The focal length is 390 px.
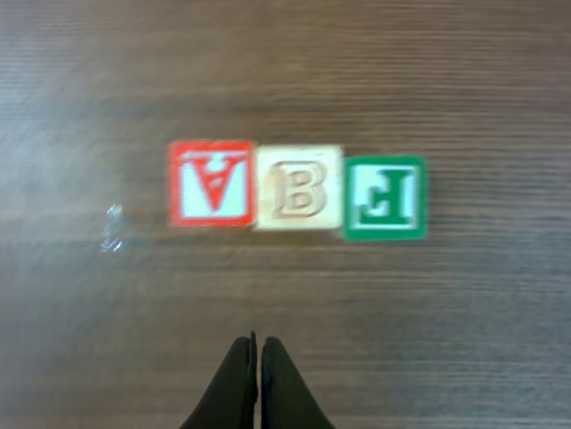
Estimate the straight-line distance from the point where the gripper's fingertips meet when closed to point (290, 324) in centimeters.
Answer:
7.7

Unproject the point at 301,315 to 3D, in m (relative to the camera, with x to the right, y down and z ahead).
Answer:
(0.007, 0.044, 0.170)

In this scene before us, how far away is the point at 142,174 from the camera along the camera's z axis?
0.164 metres

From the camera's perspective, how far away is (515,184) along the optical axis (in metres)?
0.174

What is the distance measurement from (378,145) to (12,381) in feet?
0.635

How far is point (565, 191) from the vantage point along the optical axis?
0.176 metres

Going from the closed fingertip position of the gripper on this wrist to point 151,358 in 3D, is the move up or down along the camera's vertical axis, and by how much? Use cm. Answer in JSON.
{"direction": "down", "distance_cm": 2.9}

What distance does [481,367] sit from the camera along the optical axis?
176 millimetres

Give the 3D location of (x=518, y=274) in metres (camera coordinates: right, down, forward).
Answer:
(0.102, 0.026, 0.176)

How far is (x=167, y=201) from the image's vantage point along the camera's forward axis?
0.165m

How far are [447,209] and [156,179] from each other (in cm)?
12.8

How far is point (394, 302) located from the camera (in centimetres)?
17.3

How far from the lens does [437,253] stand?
17.3 centimetres

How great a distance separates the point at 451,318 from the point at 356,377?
0.161 ft

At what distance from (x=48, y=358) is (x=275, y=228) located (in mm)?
121

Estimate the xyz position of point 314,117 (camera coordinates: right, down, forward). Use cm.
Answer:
(1.2, -4.2, 16.8)

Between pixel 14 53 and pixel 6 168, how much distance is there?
5.0 centimetres

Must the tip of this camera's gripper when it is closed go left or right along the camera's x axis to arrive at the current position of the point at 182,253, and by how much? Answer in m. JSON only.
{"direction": "left", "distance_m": 0.038}

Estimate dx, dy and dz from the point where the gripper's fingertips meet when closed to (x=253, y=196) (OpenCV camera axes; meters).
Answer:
(-0.004, -0.041, 0.042)

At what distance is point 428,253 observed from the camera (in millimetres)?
173

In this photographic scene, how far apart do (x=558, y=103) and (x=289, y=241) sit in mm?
131

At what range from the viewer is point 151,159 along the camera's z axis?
0.164 metres
